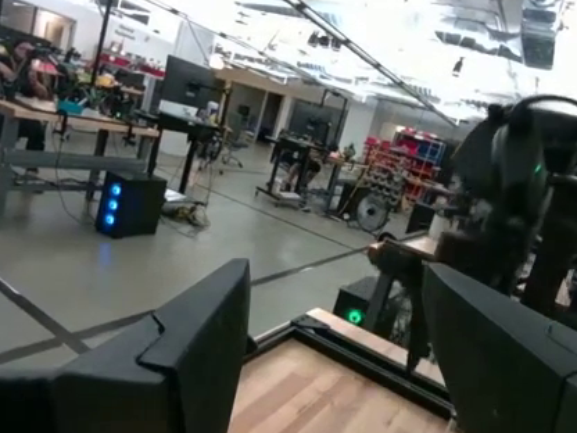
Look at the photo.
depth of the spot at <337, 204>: 18.7 ft
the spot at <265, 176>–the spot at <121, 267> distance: 10.4 ft
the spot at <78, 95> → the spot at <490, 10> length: 14.7 ft
